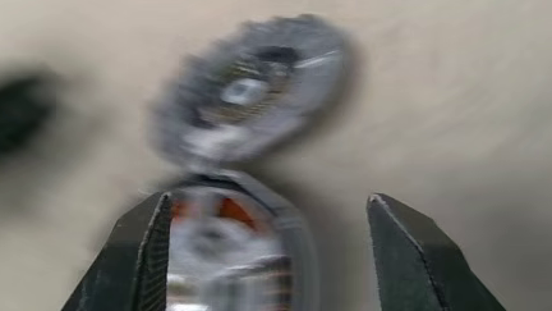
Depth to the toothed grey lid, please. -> 191 mm
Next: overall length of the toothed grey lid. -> 84 mm
